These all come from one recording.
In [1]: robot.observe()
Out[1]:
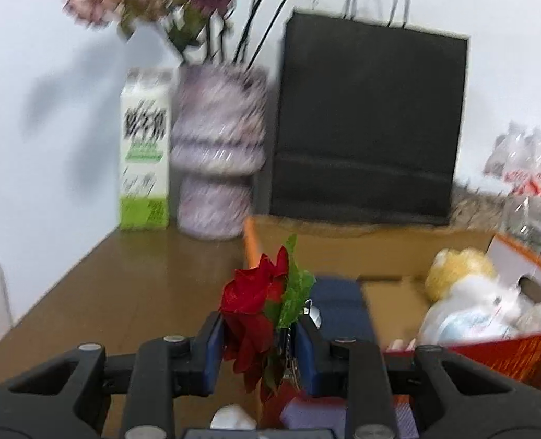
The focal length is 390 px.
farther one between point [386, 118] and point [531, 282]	point [386, 118]
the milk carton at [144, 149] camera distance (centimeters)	54
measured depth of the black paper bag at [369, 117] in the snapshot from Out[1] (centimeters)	51
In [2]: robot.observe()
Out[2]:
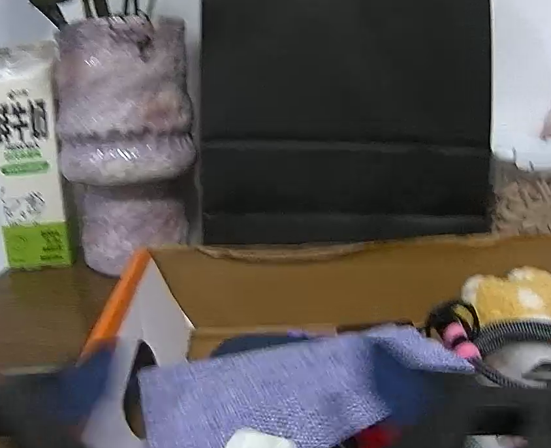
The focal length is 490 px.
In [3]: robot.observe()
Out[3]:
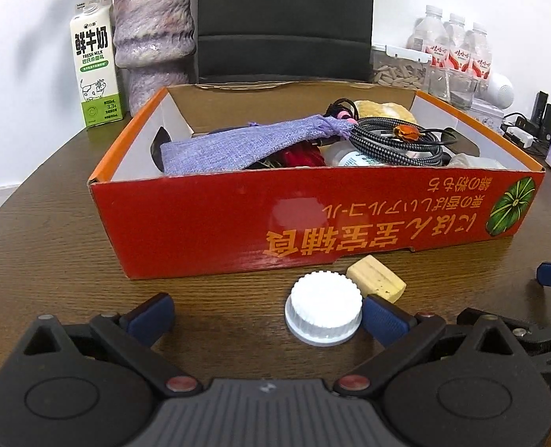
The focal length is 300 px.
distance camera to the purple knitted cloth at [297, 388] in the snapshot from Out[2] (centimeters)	21
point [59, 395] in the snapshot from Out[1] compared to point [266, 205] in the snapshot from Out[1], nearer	point [59, 395] in the snapshot from Out[1]
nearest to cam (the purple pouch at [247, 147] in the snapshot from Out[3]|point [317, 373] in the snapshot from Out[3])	point [317, 373] in the snapshot from Out[3]
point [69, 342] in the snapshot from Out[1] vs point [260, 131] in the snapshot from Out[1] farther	point [260, 131] in the snapshot from Out[1]
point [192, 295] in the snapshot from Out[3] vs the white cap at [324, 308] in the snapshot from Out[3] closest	white cap at [324, 308] in the snapshot from Out[3]
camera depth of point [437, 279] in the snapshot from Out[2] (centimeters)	35
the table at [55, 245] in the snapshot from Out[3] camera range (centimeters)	19
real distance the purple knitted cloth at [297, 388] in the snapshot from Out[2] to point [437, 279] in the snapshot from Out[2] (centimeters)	18
